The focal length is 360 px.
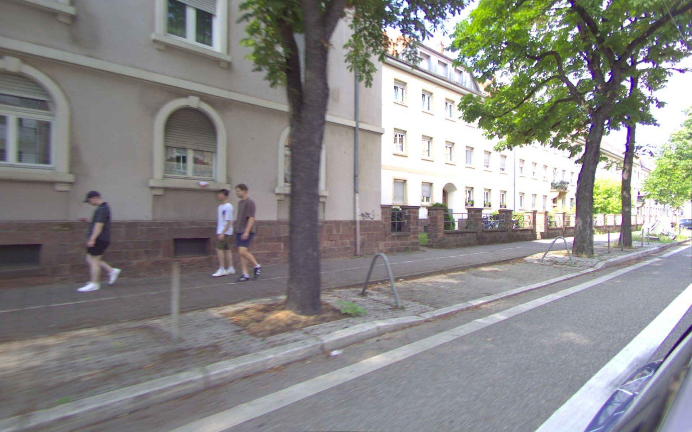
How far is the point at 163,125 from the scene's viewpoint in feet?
25.4

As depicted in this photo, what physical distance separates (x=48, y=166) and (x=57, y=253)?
60.9 inches

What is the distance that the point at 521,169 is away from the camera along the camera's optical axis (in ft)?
107

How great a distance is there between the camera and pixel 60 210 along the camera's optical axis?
660 cm

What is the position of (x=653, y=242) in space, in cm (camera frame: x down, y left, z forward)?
(157, -1667, 1912)

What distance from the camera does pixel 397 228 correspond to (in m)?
13.5

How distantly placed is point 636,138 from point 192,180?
1851 centimetres

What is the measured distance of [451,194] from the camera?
85.6 feet

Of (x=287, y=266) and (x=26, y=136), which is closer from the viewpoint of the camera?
(x=26, y=136)

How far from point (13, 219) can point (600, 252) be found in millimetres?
17526

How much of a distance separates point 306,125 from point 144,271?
491 cm

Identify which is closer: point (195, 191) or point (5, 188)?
point (5, 188)

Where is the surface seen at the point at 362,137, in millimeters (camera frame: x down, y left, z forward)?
(-2310, -687, 11514)

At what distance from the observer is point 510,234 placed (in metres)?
17.9

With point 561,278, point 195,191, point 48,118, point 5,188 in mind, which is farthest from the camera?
point 561,278

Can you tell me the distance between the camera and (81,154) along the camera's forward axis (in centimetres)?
677

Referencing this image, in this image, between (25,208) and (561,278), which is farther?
(561,278)

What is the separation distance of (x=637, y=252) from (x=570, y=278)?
7.69 meters

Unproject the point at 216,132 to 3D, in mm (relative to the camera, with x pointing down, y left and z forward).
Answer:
(-1834, 2985, 8560)

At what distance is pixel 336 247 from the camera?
10.7 m

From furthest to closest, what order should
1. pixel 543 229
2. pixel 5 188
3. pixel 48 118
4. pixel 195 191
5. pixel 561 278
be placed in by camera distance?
pixel 543 229 > pixel 561 278 > pixel 195 191 > pixel 48 118 > pixel 5 188

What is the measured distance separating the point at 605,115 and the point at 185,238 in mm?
16538

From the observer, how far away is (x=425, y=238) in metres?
16.8
